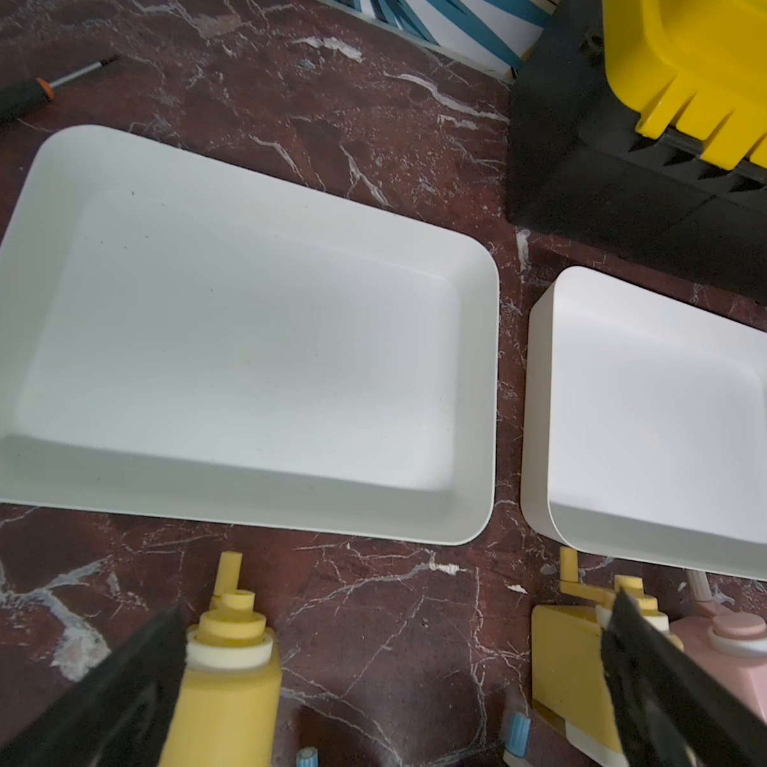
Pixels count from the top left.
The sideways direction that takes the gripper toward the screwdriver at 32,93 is left.
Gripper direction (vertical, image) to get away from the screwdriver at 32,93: down.
